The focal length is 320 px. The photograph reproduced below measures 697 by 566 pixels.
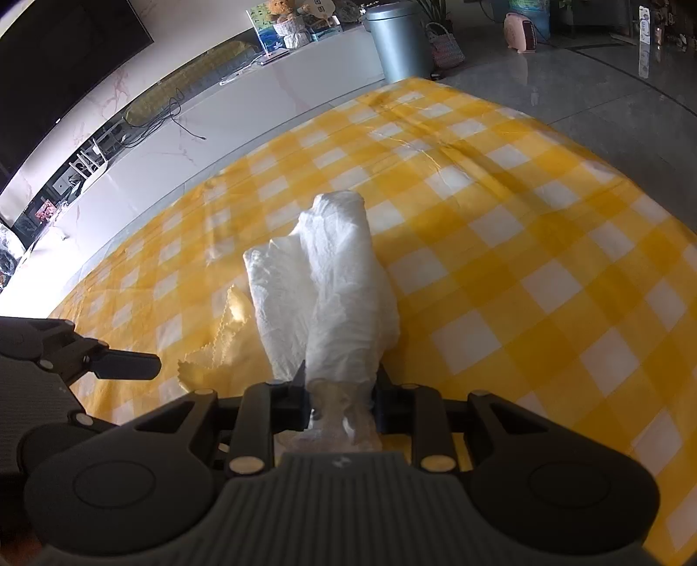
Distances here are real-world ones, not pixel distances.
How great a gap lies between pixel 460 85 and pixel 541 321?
4.484 feet

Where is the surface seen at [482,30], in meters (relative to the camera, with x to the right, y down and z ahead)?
(0.913, -1.741, 1.484)

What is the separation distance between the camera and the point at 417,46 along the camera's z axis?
1061mm

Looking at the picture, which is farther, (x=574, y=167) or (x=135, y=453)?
(x=574, y=167)

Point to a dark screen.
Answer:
(57, 65)

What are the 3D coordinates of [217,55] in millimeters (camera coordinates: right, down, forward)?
(-618, -1161, 1191)

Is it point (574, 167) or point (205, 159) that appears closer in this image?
point (574, 167)

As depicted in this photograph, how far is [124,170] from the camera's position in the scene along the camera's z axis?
116.7cm

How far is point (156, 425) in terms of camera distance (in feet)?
0.225

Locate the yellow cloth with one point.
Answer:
[222, 348]

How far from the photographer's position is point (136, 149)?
44.48 inches

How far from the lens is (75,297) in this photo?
0.338 metres

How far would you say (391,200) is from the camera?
0.767ft

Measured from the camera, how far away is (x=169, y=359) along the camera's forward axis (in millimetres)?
217

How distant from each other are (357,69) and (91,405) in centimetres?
158.7

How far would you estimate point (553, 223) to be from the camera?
7.00 inches

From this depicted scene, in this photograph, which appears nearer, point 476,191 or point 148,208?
point 476,191

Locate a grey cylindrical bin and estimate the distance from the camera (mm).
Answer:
[399, 39], 1033 mm

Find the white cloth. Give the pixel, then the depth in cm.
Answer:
[335, 296], 11.2 cm

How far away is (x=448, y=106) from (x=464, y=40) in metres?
1.903

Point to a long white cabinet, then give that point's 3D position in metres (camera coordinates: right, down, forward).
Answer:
(227, 113), at (-0.512, -0.787, 1.208)

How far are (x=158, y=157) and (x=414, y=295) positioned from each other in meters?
1.481
